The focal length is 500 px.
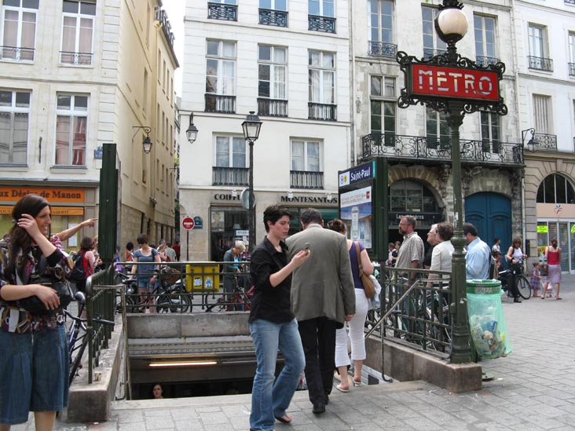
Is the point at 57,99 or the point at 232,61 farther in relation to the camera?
the point at 232,61

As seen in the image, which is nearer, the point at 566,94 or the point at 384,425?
the point at 384,425

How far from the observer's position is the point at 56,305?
317 centimetres

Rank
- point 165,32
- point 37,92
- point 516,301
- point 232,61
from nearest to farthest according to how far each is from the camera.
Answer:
1. point 516,301
2. point 37,92
3. point 232,61
4. point 165,32

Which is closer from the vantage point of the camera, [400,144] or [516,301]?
[516,301]

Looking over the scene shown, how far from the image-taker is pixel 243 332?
34.2ft

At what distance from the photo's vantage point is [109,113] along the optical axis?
60.2 feet

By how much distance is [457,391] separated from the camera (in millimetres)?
5176

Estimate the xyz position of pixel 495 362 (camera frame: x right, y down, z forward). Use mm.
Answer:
(2723, 1925, 6516)

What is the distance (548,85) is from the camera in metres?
25.7

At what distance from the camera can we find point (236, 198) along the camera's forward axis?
69.2 ft

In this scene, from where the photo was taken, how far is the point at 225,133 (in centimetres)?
2130

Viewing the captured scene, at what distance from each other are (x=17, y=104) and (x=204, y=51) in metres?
7.67

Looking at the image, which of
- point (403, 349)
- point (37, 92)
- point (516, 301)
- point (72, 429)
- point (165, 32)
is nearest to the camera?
point (72, 429)

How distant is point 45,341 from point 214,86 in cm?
1946

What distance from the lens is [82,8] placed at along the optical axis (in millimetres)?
18609

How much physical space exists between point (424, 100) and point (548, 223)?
22.5 m

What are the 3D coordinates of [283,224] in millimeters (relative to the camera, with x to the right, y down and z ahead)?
(-29, 79, 4148)

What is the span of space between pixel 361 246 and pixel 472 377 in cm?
182

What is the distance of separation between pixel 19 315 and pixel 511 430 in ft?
12.7

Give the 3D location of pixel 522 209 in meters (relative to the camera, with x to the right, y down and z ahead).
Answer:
(11.51, -0.31, 24.33)

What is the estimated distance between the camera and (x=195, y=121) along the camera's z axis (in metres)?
21.0

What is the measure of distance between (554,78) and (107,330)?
2666cm
